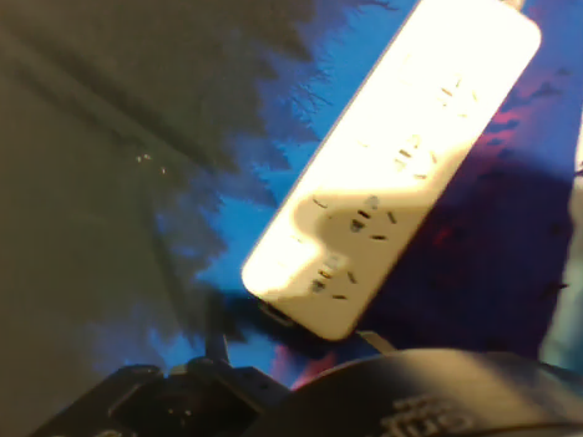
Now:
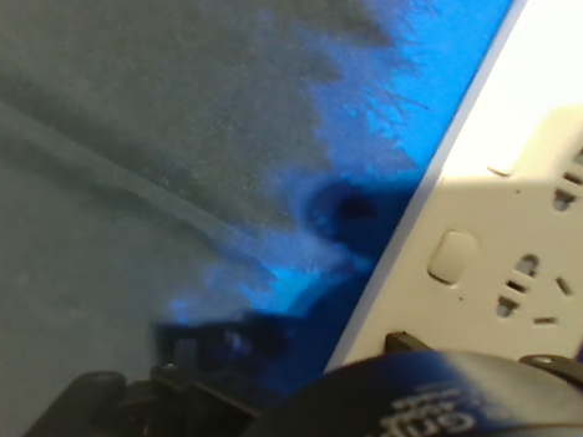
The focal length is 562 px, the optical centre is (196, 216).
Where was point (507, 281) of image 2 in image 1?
[356, 211]
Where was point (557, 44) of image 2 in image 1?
[406, 72]
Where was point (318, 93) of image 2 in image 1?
[263, 87]
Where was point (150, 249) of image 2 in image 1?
[145, 176]
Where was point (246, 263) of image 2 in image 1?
[206, 191]
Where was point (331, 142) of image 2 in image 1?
[268, 119]
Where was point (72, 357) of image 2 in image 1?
[87, 242]
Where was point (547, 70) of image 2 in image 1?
[398, 88]
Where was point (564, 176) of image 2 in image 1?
[401, 153]
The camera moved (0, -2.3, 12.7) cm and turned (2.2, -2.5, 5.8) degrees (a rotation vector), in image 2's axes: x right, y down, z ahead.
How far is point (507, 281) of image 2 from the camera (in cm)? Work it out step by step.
Match in image 1: (356, 211)
Lens distortion: small
Corrected for the turn = (356, 211) rotated by (-2.2, 2.5, -5.8) degrees = (383, 215)
Parallax in x = 383 - 507 = -124 px
Pixels from centre = 383 - 196 = 187 px
Depth = (focal length · move right - pixels from centre · move ahead) / parallax = (562 · 0 - 187 · 12.7) / (-124) = (0 - 2374.9) / (-124) = -2374.9 / (-124) = 19.2 cm
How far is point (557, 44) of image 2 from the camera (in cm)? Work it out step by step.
Match in image 1: (406, 72)
Lens distortion: small
Corrected for the turn = (406, 72) rotated by (-2.2, 2.5, -5.8) degrees = (417, 71)
Parallax in x = 417 - 557 = -140 px
Pixels from centre = 417 - 196 = 221 px
Depth = (focal length · move right - pixels from centre · move ahead) / parallax = (562 · 0 - 221 · 12.7) / (-140) = (0 - 2806.7) / (-140) = -2806.7 / (-140) = 20.0 cm
